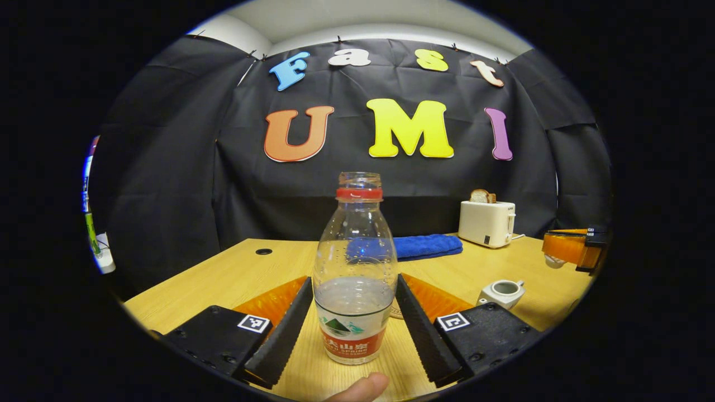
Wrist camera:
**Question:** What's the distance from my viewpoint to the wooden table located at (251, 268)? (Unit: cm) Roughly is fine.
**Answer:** 37cm

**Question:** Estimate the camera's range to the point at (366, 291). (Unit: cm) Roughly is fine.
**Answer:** 11cm

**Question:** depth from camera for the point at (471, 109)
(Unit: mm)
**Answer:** 577mm

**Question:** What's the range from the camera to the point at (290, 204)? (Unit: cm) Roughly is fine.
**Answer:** 63cm

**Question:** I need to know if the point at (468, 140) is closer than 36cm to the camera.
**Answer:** no

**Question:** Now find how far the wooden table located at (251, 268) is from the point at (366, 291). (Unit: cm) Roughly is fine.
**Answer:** 39cm

